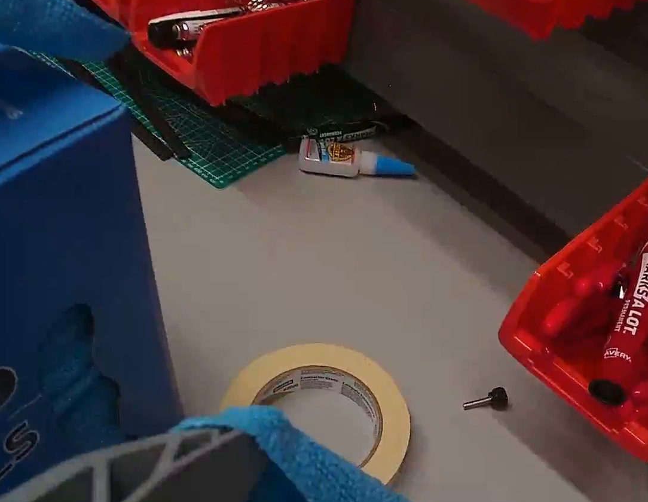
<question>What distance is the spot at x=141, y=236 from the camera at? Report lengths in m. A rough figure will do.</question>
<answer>about 0.23 metres</answer>
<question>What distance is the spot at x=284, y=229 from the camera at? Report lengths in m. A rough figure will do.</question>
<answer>about 0.51 metres</answer>
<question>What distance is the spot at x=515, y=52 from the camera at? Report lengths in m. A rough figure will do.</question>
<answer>about 0.42 metres</answer>
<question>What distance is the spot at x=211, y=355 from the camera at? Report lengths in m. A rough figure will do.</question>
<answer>about 0.42 metres</answer>
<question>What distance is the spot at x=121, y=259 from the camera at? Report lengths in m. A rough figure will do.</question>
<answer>about 0.22 metres</answer>
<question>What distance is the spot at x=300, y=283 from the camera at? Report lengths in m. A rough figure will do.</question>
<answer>about 0.47 metres</answer>
